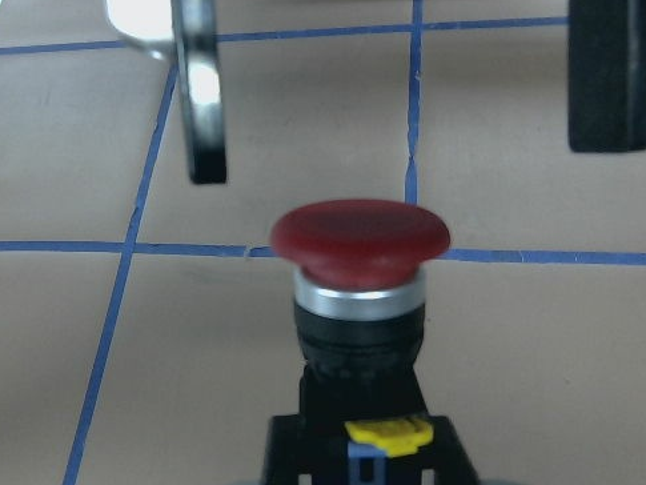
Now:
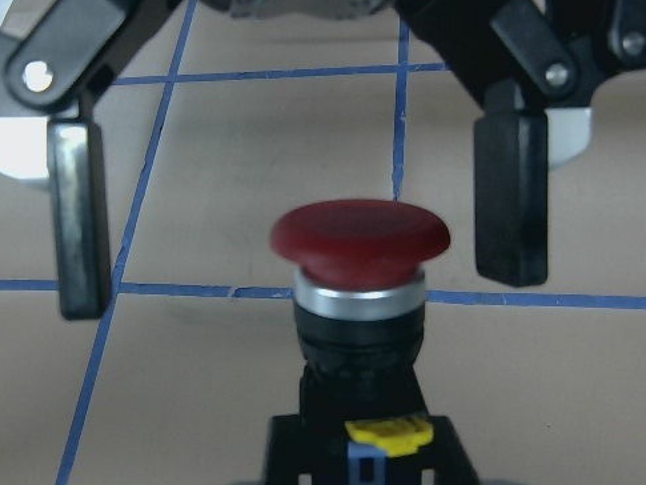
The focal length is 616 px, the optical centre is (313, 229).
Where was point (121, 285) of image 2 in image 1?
[136, 246]
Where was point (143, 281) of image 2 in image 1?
[157, 242]
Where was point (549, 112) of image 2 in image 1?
moved
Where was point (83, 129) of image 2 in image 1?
moved
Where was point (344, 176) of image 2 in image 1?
[358, 136]
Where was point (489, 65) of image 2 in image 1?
moved
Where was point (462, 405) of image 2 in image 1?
[480, 361]
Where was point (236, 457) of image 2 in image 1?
[254, 413]
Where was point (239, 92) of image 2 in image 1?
[250, 53]
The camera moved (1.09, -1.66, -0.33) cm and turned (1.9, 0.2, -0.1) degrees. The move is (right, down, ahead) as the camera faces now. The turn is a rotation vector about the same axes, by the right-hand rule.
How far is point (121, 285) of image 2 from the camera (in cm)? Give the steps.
Same point in image 1: (136, 246)
Lens distortion: small
Corrected for the turn = (136, 246) rotated by (-1.9, -0.2, 0.1) degrees = (133, 266)
Disparity in y = 266 - 285 = -19 px
Pixels from centre = 266 - 229 = 37 px
Depth = (focal length * move down - pixels from centre * move ahead) / disparity = (616 * (-1.66) - 37 * (-0.33)) / (-19) = (-1022.56 - (-12.21)) / (-19) = -1010.35 / (-19) = 53.2 cm
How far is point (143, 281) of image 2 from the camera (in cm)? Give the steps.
Same point in image 1: (157, 242)
Lens distortion: small
Corrected for the turn = (157, 242) rotated by (-1.9, -0.2, 0.1) degrees = (154, 262)
Disparity in y = 262 - 281 = -19 px
Pixels from centre = 262 - 229 = 33 px
Depth = (focal length * move down - pixels from centre * move ahead) / disparity = (616 * (-1.66) - 33 * (-0.33)) / (-19) = (-1022.56 - (-10.89)) / (-19) = -1011.67 / (-19) = 53.2 cm
